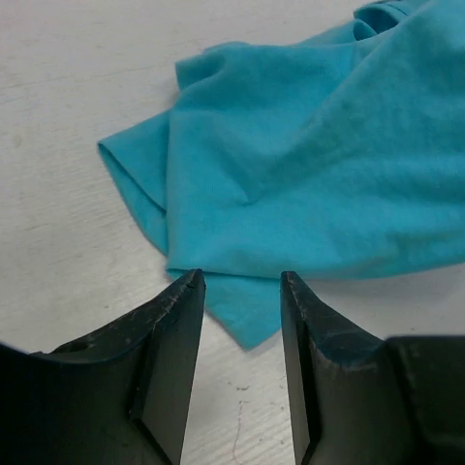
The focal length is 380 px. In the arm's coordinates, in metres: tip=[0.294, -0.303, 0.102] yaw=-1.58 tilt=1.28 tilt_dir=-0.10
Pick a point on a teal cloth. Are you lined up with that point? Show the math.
Teal cloth: at (391, 144)
Going straight down, the gripper lands at: (208, 316)
Gap right in the image ≈ 0.079 m
Gap up in the image ≈ 0.077 m
Image right, in the arm's axes = (cos(yaw), sin(yaw)) = (cos(-1.58), sin(-1.58)) = (-0.009, -1.000)
Image up, in the arm's axes = (-sin(yaw), cos(yaw)) = (1.000, -0.009)
Move = gap right × image right + gap up × image up = 0.079 × (-0.009, -1.000) + 0.077 × (1.000, -0.009) = (0.076, -0.080) m
New position = tip + move = (0.294, -0.303) + (0.076, -0.080) = (0.370, -0.383) m
Distance to move = √(0.076² + (-0.080)²) = 0.110 m
Lined up (within 0.02 m)? 0.110 ≥ 0.02, so no
